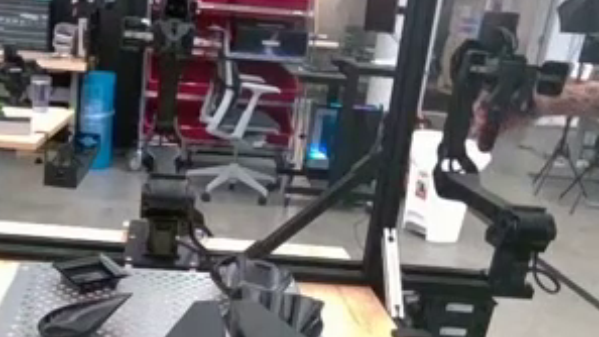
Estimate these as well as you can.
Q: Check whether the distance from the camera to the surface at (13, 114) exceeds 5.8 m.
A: No
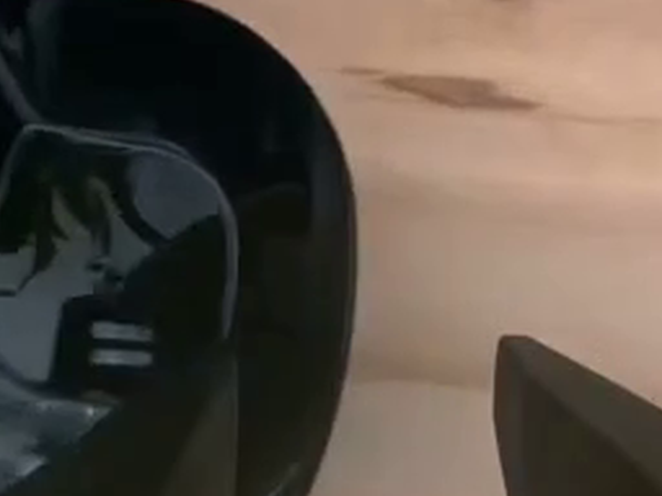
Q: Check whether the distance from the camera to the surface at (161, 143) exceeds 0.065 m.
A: Yes
